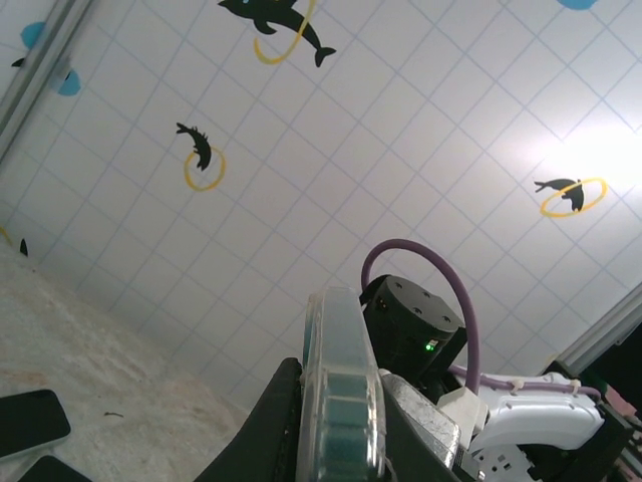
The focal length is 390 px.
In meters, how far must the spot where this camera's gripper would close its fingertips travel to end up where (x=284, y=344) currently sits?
0.69

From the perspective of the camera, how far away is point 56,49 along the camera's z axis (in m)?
0.60

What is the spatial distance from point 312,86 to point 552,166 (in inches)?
16.81

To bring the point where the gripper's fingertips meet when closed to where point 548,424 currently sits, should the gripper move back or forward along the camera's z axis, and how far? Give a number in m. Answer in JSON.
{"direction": "forward", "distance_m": 0.273}

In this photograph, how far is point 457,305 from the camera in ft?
2.41

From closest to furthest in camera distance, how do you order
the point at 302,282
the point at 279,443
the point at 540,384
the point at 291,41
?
the point at 279,443
the point at 540,384
the point at 291,41
the point at 302,282

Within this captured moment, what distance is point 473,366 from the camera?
0.812 ft

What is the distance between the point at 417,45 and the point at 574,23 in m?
0.24

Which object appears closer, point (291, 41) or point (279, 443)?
point (279, 443)

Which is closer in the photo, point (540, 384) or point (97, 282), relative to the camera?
point (540, 384)

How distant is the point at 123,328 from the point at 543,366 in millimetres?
787

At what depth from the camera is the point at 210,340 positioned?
2.484ft

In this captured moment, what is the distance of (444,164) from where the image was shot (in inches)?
26.20

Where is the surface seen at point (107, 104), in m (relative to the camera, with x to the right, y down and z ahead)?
(-0.350, -0.227, 0.642)

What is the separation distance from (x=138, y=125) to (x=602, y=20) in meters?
0.76

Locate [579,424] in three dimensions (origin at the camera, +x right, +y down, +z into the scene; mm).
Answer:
(255, 178, 382)

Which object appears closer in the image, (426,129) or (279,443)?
(279,443)

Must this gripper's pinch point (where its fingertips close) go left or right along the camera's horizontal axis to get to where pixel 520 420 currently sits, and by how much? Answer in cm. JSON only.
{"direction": "right", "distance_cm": 17.9}

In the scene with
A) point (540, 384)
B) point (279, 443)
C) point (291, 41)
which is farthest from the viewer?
point (291, 41)

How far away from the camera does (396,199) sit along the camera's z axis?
682mm

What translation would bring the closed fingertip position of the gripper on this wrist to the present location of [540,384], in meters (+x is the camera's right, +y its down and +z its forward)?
(0.219, 0.108, 0.293)

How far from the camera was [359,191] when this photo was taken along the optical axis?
67.9cm

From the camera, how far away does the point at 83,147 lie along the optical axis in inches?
26.00

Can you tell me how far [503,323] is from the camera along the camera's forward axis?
74.4 cm

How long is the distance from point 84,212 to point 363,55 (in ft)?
1.80

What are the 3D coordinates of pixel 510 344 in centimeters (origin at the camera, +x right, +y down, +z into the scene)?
(36.8, 19.7, 75.6)

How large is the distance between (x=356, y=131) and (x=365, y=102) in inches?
1.83
